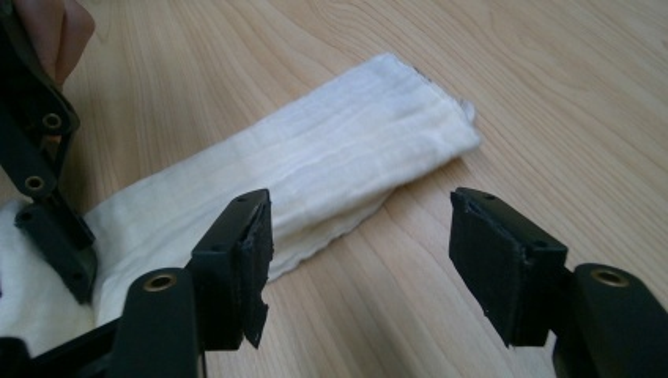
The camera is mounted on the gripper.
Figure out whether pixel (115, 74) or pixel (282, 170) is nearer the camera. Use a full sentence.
Looking at pixel (282, 170) and pixel (115, 74), the camera sits closer to pixel (282, 170).

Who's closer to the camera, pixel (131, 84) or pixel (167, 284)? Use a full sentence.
In the comparison between pixel (131, 84) and pixel (167, 284), the closer to the camera is pixel (167, 284).

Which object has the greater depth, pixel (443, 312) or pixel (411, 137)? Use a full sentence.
Of pixel (443, 312) and pixel (411, 137), the more distant from the viewpoint is pixel (411, 137).

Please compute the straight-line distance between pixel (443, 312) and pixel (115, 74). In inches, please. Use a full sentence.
A string stretched from pixel (443, 312) to pixel (115, 74) would measure 9.0 in.

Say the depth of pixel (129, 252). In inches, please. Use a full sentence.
Pixel (129, 252) is at a depth of 5.5 in.

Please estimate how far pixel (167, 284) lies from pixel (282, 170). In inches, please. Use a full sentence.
A straight line from pixel (167, 284) to pixel (282, 170) would be 3.9 in long.

